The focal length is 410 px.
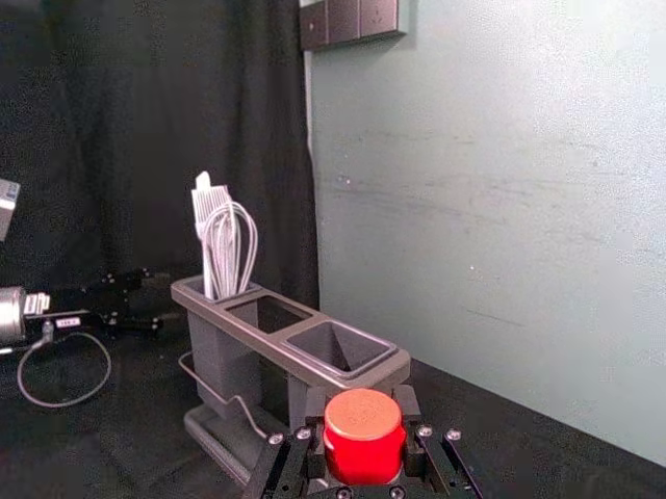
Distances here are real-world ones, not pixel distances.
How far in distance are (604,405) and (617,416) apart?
0.074 ft

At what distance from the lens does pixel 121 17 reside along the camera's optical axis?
77.4 cm

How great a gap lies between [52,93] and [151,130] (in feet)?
0.598

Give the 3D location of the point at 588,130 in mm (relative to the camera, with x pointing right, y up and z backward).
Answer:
(382, 180, -607)

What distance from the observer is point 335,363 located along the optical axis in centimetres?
31.0

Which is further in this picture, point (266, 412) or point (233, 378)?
point (266, 412)

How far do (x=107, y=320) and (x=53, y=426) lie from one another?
125 millimetres

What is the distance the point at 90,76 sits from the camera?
774 mm

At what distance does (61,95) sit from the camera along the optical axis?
2.393 ft

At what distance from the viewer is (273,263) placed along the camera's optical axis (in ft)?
3.489

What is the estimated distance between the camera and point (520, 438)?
41.2 centimetres

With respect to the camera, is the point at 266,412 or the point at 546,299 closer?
the point at 266,412

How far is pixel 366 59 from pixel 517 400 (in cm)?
74.5

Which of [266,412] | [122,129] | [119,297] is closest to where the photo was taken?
[266,412]

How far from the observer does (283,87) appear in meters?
0.952

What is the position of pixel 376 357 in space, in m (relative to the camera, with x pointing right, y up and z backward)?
(0.030, -0.072, -0.277)

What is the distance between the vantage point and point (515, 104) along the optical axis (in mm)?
669

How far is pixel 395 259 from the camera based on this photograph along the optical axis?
0.909m

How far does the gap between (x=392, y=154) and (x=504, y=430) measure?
0.583 metres

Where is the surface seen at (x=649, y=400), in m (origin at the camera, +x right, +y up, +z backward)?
(0.490, -0.232, -0.627)

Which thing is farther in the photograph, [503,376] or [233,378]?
[503,376]

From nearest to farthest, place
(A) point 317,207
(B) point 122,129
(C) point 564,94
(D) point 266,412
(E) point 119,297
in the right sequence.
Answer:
(D) point 266,412 < (E) point 119,297 < (C) point 564,94 < (B) point 122,129 < (A) point 317,207

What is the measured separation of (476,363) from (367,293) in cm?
29.0
